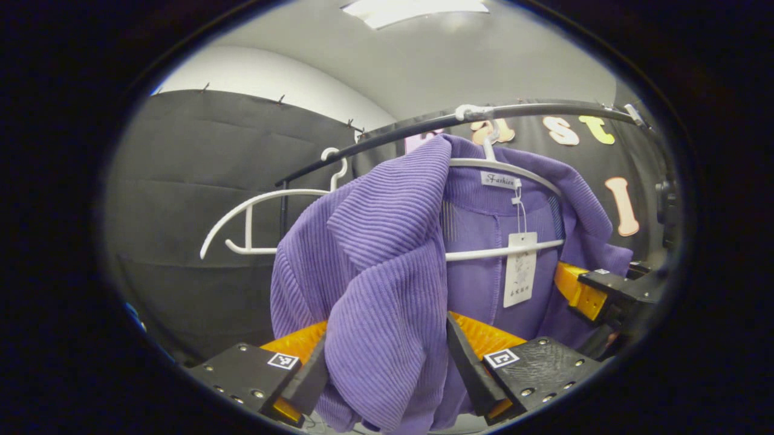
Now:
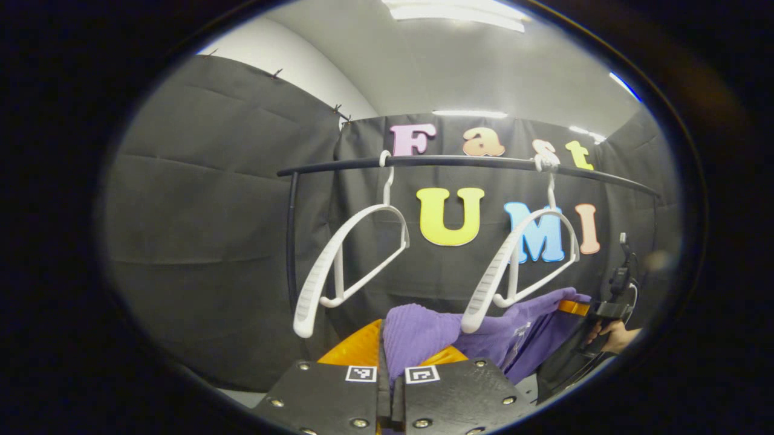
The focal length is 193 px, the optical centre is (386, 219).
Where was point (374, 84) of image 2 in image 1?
[387, 95]
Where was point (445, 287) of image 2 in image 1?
hidden
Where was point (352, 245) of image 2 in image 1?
hidden
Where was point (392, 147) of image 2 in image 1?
[404, 150]
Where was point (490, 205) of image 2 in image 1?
hidden
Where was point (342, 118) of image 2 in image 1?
[357, 132]
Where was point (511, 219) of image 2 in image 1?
hidden
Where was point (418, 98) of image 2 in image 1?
[434, 100]
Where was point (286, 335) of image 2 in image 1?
hidden
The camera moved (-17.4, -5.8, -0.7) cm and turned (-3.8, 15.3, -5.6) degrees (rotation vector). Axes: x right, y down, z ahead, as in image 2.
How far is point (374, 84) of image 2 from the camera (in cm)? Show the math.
In image 1: (387, 95)
Lens distortion: too large to triangulate
Estimated depth: about 191.7 cm
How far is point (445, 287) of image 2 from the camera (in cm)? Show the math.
In image 1: hidden, so can't triangulate
Estimated depth: about 76.8 cm
